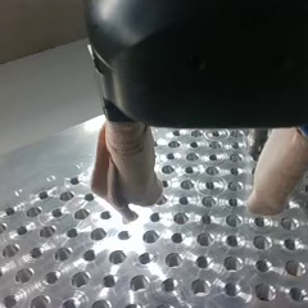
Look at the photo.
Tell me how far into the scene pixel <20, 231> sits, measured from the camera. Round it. about 0.22 m
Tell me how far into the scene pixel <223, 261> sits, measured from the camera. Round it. about 0.18 m
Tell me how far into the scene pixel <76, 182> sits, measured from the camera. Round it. about 0.25 m
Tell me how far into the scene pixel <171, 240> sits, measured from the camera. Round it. about 0.20 m
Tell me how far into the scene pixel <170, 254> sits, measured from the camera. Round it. about 0.19 m
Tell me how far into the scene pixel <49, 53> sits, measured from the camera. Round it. about 2.49 m
